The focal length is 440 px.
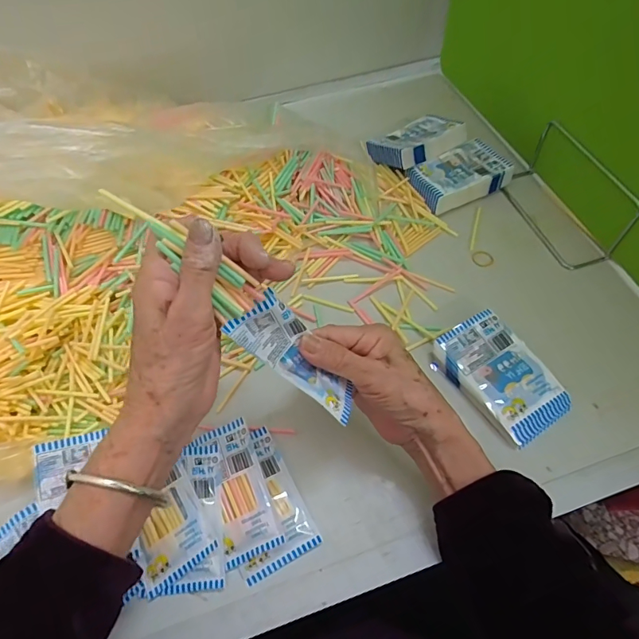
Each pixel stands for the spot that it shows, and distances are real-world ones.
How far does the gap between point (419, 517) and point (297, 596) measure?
110mm

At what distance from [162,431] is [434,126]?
19.10 inches

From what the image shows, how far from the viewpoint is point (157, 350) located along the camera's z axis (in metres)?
0.241

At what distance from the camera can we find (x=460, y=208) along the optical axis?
51.0 cm

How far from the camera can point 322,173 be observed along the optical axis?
0.534 meters

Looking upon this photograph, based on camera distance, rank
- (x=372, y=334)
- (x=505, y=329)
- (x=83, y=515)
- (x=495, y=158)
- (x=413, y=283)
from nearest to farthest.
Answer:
(x=83, y=515)
(x=372, y=334)
(x=505, y=329)
(x=413, y=283)
(x=495, y=158)

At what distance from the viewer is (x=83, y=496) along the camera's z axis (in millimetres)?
234

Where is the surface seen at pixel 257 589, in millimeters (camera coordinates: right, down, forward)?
(-47, 203, 331)

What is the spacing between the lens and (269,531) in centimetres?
33.4

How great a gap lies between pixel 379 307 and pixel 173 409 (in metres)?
0.258

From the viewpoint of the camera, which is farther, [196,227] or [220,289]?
[220,289]

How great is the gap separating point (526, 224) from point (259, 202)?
0.988 ft

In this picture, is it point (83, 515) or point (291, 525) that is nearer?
point (83, 515)

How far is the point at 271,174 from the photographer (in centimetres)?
49.8

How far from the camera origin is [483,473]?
0.310 metres

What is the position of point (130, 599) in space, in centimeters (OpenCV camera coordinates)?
(-13.9, 20.6, 32.3)

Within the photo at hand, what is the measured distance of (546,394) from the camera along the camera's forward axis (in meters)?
0.382

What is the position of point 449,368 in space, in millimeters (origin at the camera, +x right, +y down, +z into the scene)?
(119, 44, 407)

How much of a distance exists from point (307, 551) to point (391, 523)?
0.070 m

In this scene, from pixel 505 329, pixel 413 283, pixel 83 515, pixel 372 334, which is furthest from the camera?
pixel 413 283

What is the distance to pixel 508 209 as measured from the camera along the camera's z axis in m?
0.518

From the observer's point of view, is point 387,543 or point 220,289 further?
point 387,543

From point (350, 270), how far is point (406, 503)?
0.780ft
